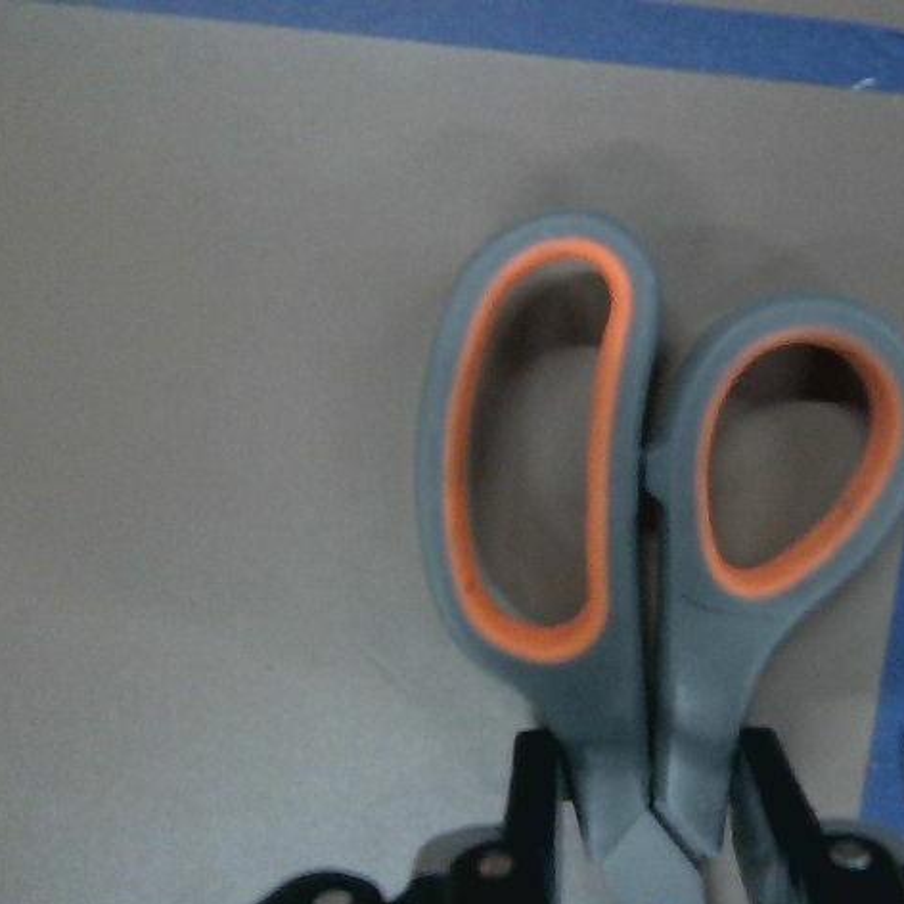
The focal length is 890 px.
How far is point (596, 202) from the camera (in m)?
0.145
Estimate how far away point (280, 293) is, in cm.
14.9
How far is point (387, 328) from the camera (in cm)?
14.9
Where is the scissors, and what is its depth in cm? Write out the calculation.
Location: (648, 751)
Endpoints: (417, 451), (787, 632)
Apparent size = √((787 - 417)² + (632 - 451)²) = 412 px
Real size ≈ 6.6 cm
Depth = focal length × real size / apparent size = 890 × 6.6 / 412 = 14.3 cm
